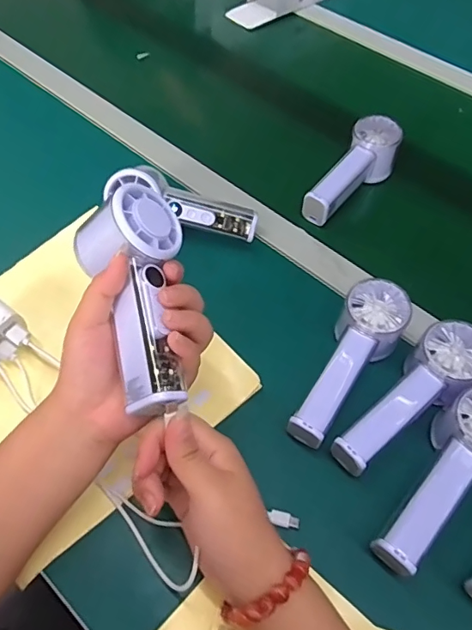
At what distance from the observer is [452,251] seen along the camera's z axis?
66.3 cm

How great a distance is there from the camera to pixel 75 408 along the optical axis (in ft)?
1.039

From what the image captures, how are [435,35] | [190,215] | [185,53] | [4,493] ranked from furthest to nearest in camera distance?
1. [185,53]
2. [435,35]
3. [190,215]
4. [4,493]

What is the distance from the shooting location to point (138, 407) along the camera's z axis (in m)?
0.298

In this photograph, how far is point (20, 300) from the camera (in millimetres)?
470

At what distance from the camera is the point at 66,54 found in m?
1.391

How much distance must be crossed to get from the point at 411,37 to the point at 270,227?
74.2 centimetres

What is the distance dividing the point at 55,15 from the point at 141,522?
1.394 meters

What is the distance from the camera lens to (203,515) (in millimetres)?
277

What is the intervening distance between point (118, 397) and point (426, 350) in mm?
249

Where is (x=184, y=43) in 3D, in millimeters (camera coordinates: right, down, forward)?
(-155, -822, 1468)

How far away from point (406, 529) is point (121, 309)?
0.250 m

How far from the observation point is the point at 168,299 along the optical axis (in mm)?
315

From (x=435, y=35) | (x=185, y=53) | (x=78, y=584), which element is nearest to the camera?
(x=78, y=584)

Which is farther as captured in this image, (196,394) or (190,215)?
(190,215)

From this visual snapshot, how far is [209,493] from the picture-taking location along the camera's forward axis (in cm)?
27.7

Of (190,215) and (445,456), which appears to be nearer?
(445,456)

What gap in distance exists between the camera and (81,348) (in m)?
0.317

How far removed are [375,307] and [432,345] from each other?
56 mm

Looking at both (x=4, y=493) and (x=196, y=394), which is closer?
(x=4, y=493)

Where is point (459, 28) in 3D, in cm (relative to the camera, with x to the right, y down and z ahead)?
(44.5, -56.9, 96.5)

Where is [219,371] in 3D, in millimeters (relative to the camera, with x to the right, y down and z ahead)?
(-15, 50, 432)

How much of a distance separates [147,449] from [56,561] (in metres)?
0.135
